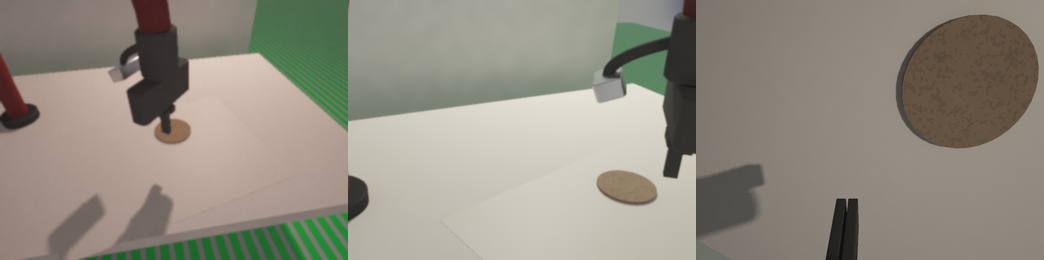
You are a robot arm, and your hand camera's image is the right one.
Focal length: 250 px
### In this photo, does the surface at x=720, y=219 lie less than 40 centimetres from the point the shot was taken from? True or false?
true

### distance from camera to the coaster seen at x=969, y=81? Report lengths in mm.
161 millimetres

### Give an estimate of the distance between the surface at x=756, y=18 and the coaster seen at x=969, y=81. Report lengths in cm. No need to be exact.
13 centimetres

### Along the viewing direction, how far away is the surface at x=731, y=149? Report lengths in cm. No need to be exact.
18 centimetres

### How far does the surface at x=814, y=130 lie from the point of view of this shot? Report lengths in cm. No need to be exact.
18 centimetres

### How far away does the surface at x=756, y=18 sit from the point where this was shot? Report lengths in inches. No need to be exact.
6 inches

